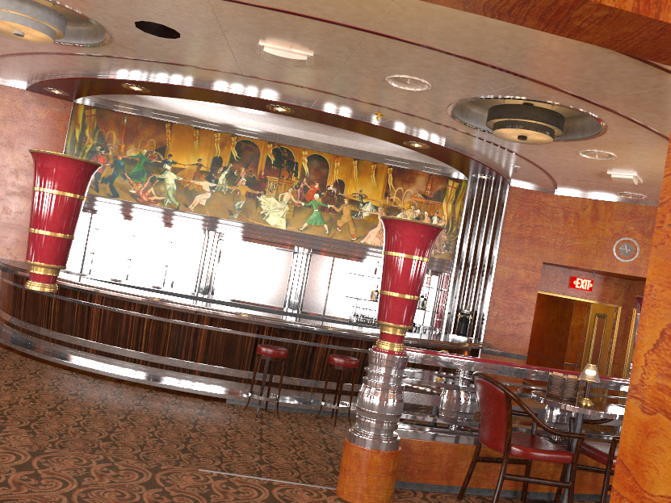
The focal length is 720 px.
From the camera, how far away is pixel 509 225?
11360 millimetres

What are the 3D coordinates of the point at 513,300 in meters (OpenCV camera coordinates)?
(2.83, 0.79, 11.34)

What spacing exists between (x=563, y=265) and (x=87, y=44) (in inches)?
300

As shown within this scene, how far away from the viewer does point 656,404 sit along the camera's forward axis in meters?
2.03

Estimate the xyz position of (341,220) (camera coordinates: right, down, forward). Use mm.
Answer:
(92, -500, 11395)

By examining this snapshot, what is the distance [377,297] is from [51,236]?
25.9 feet

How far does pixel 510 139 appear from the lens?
305 inches

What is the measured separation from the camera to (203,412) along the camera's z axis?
747 cm

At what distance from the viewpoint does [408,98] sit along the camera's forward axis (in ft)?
24.6

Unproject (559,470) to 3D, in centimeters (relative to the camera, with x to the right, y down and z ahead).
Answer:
(153, 149, 482)

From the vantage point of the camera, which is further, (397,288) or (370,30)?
(370,30)

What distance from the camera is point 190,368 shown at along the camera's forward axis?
27.2ft

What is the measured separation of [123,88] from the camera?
9298 mm

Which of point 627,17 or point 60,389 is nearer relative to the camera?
point 627,17

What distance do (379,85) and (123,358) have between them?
4301 mm

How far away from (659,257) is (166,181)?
976cm

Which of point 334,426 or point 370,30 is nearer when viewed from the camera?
point 370,30

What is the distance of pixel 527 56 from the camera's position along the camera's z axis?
5631 millimetres

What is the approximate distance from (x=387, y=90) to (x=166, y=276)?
5.51 m

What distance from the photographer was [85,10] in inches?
258

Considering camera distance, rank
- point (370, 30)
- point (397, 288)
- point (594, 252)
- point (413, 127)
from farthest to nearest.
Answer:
point (594, 252)
point (413, 127)
point (370, 30)
point (397, 288)

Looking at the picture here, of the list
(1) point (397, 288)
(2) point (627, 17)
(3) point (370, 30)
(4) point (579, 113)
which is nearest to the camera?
(2) point (627, 17)

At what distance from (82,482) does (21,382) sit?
4323mm
